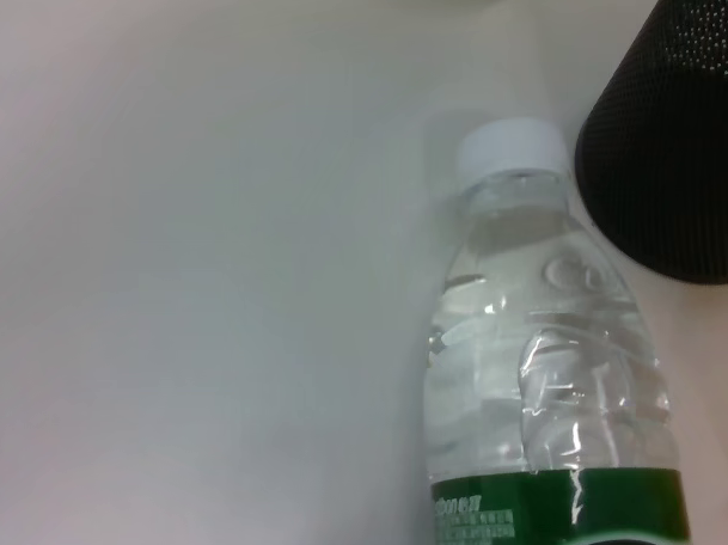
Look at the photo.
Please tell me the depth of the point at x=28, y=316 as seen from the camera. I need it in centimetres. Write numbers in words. twenty-two centimetres
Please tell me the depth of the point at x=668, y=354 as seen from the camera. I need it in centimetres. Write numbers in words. twenty-three centimetres
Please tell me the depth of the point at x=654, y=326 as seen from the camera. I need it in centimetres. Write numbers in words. twenty-three centimetres
